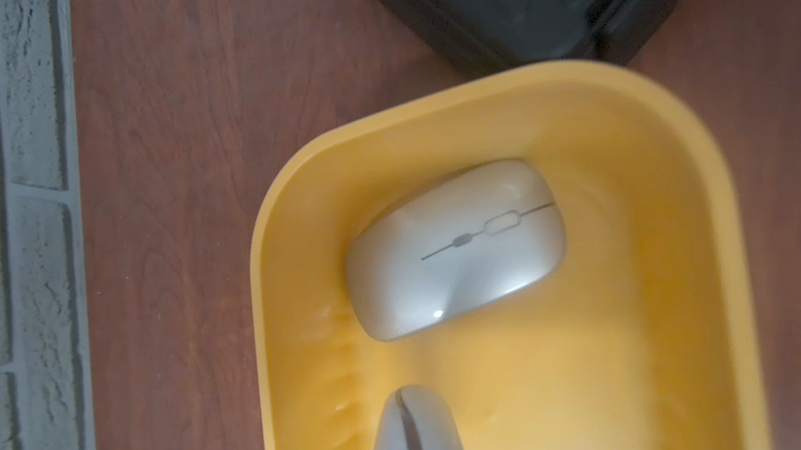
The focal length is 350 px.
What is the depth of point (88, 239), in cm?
30.9
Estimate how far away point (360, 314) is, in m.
0.19
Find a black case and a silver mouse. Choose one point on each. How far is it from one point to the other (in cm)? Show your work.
Black case: pixel (502, 9), depth ~ 11.9 cm
Silver mouse: pixel (471, 242), depth ~ 15.7 cm
Gap in the image plane ~ 7.0 cm
Depth gap = 15.7 - 11.9 = 3.8 cm
Straight-line distance = sqrt(gap in the image plane**2 + depth gap**2) = sqrt(7.0**2 + 3.8**2) = 8.0 cm
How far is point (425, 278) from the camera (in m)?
0.16
